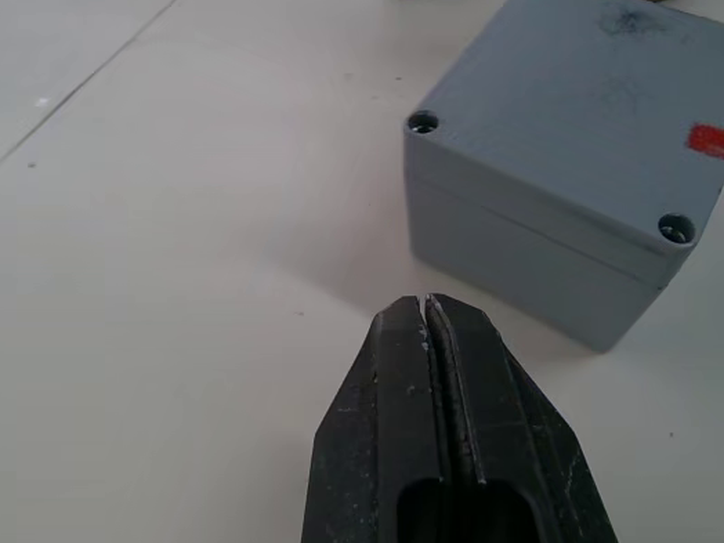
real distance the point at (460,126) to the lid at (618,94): 4 centimeters
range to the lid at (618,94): 13 centimeters
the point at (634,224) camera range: 12 centimeters
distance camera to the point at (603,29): 15 centimeters
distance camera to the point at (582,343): 16 centimeters
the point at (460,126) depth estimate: 14 centimeters
